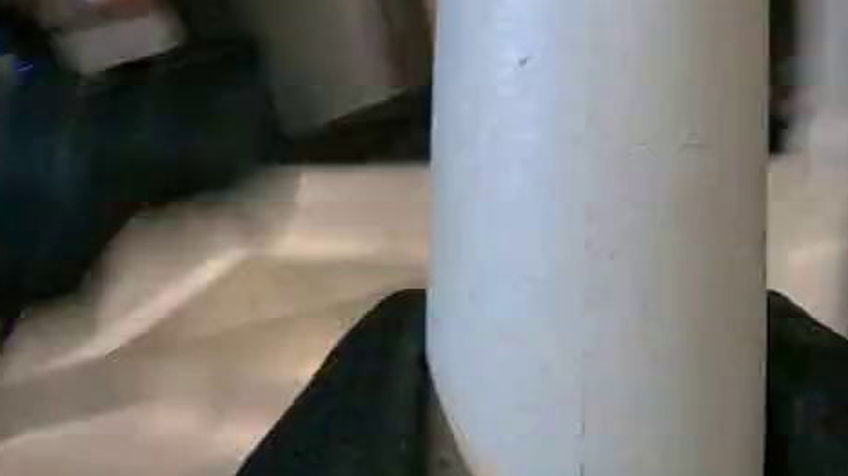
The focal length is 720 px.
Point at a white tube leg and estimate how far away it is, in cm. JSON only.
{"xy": [596, 291], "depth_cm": 7.2}
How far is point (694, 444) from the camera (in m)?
0.073
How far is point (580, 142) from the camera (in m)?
0.071
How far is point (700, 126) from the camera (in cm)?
7.2
